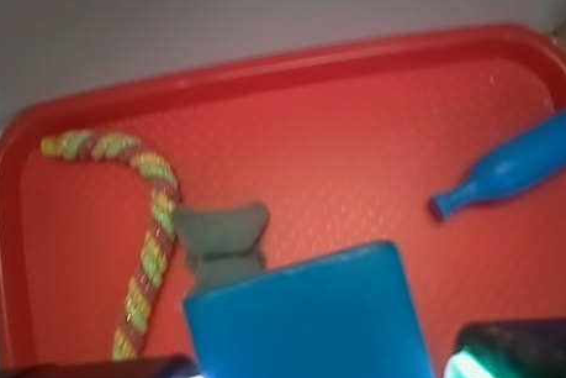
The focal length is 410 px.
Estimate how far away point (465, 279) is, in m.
0.266
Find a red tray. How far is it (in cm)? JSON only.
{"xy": [327, 99], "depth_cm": 28.0}
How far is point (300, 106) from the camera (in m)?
0.279
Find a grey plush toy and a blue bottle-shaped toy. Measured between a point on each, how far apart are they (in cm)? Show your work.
Grey plush toy: pixel (222, 235), depth ≈ 24.3 cm
Blue bottle-shaped toy: pixel (519, 166), depth ≈ 25.0 cm
Offset across the image ≈ 18.7 cm
Depth offset = 25.0 − 24.3 = 0.7 cm
Total distance = √(offset across the image² + depth offset²) = √(18.7² + 0.7²) = 18.7 cm
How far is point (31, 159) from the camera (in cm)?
27.7
